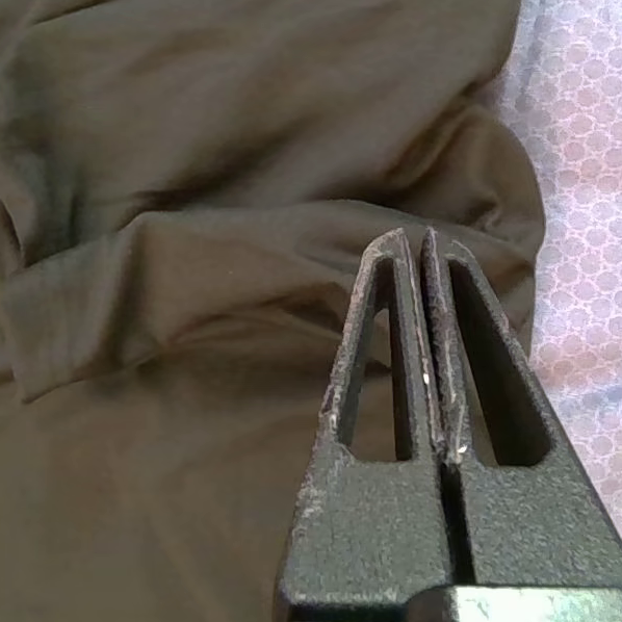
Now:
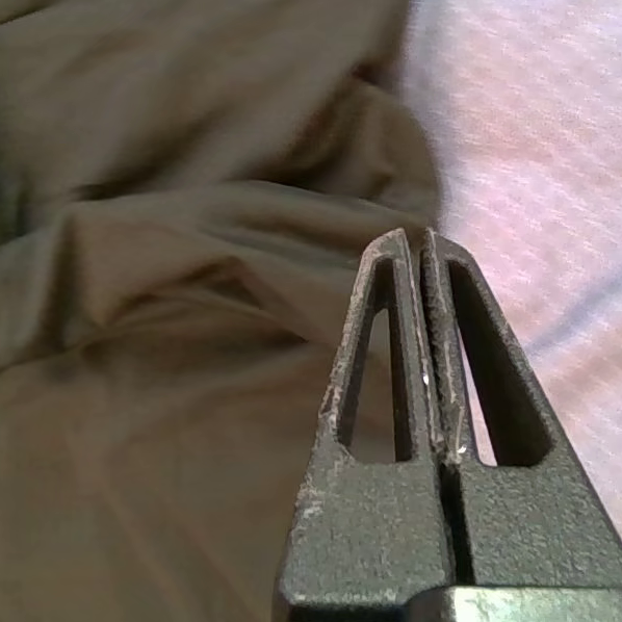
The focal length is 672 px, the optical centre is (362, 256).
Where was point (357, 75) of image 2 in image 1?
[463, 92]
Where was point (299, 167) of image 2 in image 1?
[393, 188]
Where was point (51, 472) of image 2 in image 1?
[92, 493]
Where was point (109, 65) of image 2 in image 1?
[184, 65]
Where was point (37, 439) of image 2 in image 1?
[79, 457]
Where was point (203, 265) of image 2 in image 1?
[292, 288]
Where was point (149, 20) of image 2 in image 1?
[231, 20]
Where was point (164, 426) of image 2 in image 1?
[225, 453]
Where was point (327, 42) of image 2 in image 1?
[435, 56]
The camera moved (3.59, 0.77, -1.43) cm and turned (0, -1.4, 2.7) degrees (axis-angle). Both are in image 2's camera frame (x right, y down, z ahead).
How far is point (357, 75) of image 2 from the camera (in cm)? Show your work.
Match in image 1: (463, 92)
Lens distortion: small
Without the rotation = (463, 92) rotated by (0, 1.4, -2.7) degrees = (472, 86)
Shift in x = 472 - 357 = 115 px
Pixels from centre = 472 - 362 = 110 px
Depth = (focal length * move right - pixels from centre * move ahead) / shift = (672 * 3.59 - 110 * (-1.43)) / 115 = (2412.48 - (-157.3)) / 115 = 2569.78 / 115 = 22.3 cm
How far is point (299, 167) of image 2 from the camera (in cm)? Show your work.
Match in image 1: (393, 188)
Lens distortion: small
Without the rotation = (393, 188) rotated by (0, 1.4, -2.7) degrees = (406, 186)
Shift in x = 406 - 299 = 107 px
Pixels from centre = 406 - 362 = 44 px
Depth = (focal length * move right - pixels from centre * move ahead) / shift = (672 * 3.59 - 44 * (-1.43)) / 107 = (2412.48 - (-62.92)) / 107 = 2475.4 / 107 = 23.1 cm
